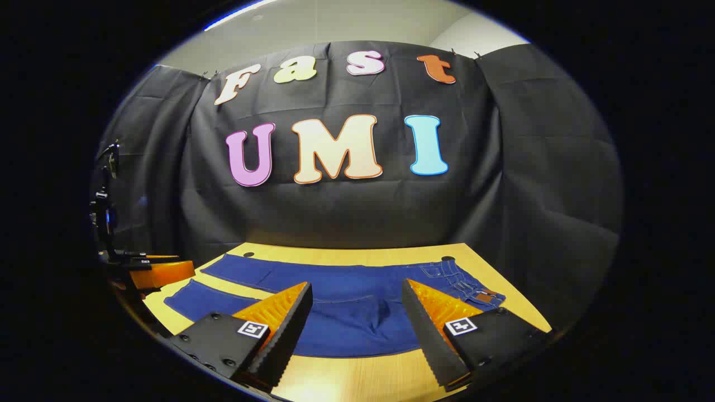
is the spot at 417,232 more distant from the lens than the spot at 320,328
Answer:
Yes
Is it the case that the spot at 276,99 lies farther from the camera than the spot at 404,338?
Answer:
Yes
in the picture how much farther away the spot at 387,218 is than the spot at 446,277
Don't use digits.
Answer:
Thirty-four centimetres
Work out how far the spot at 441,241 is from the camera's viewpoint. Don't use digits.
Answer:
Eighty-one centimetres
